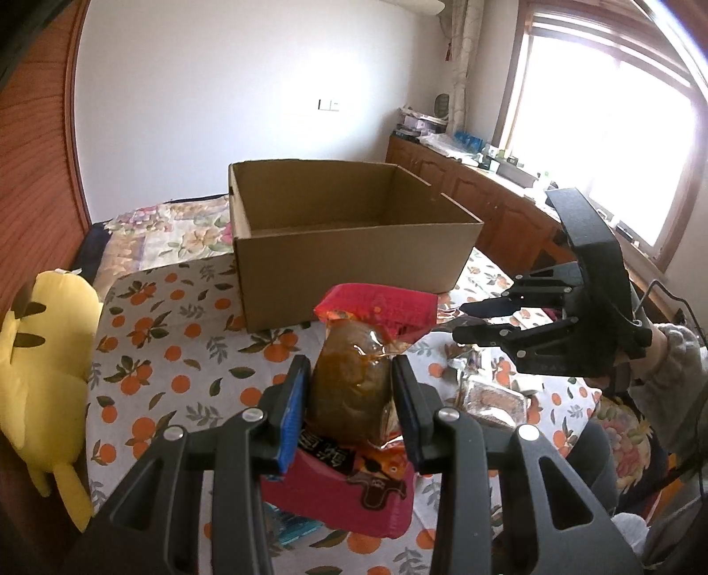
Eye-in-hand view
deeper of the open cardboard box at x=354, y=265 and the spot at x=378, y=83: the spot at x=378, y=83
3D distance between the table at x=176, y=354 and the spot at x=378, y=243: 0.245 m
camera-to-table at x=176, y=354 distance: 0.244 m
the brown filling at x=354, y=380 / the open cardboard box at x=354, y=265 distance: 0.183 m
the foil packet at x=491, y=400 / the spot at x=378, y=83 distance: 2.285 m
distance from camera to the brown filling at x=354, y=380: 0.106 m
